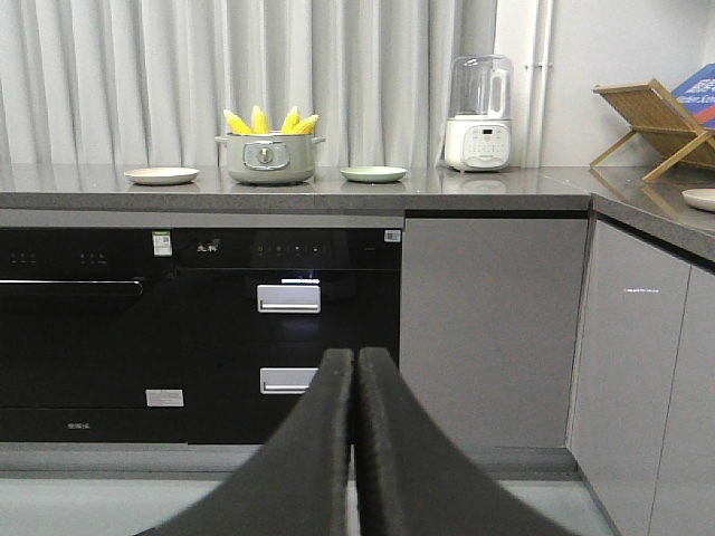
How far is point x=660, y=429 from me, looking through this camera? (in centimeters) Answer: 109 cm
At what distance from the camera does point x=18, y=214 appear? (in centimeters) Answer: 140 cm
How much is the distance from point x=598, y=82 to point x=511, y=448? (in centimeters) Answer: 126 cm
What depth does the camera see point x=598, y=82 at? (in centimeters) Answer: 193 cm
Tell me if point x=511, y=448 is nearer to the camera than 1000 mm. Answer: No
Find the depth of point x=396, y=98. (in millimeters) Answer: 1963 mm
